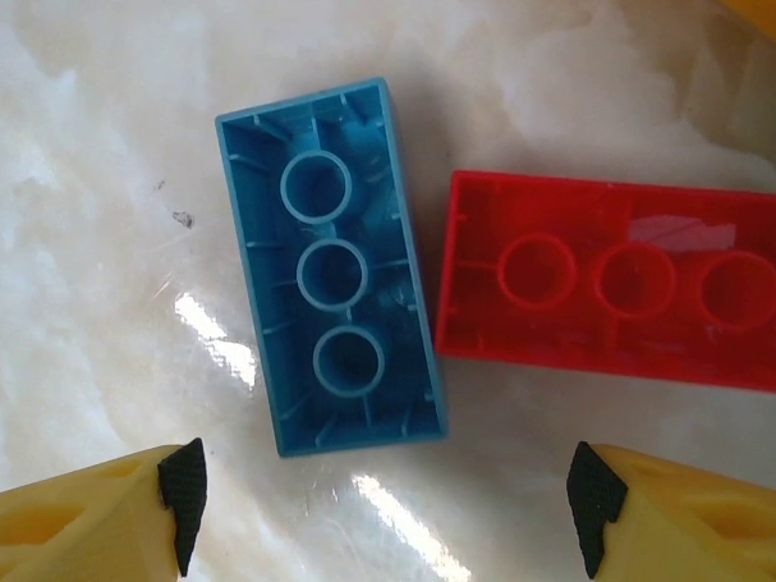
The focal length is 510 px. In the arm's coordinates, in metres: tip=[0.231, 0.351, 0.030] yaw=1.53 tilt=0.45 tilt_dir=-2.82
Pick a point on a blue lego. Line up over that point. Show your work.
Blue lego: at (310, 160)
Spot straight below the gripper: (388, 464)
Offset right in the picture: about -0.013 m
Offset up in the picture: about 0.058 m
Picture right, in the arm's axes = (cos(yaw), sin(yaw)) = (cos(1.53), sin(1.53)) = (0.041, 0.999)
Picture up, in the arm's axes = (-sin(yaw), cos(yaw)) = (-0.999, 0.041)
Move = offset right * picture right + offset up * picture up = -0.013 * (0.041, 0.999) + 0.058 * (-0.999, 0.041) = (-0.058, -0.011) m
Target = tip + move = (0.231, 0.351) + (-0.058, -0.011) = (0.173, 0.340) m
Distance to move = sqrt((-0.058)^2 + (-0.011)^2) = 0.059 m
Lined up to begin with (within 0.02 m)? 0.059 >= 0.02, so no
